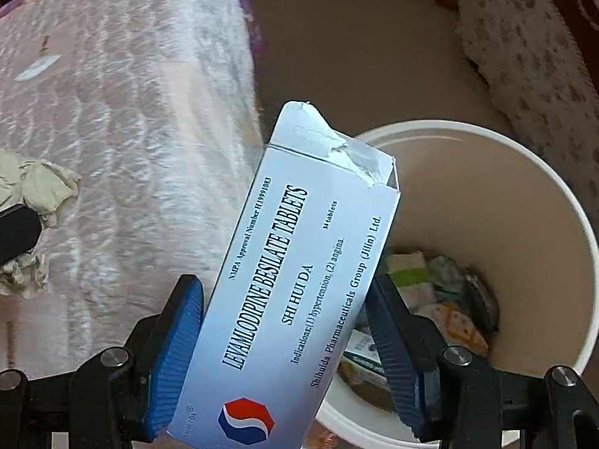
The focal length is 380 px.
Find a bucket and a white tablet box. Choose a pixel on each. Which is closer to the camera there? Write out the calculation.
Bucket: at (574, 220), depth: about 22.9 cm
White tablet box: at (293, 299), depth: about 10.8 cm
Compare the depths: 10.8 < 22.9
Closer to the camera: white tablet box
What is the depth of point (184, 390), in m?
0.10
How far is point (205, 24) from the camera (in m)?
0.37
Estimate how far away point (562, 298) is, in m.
0.24
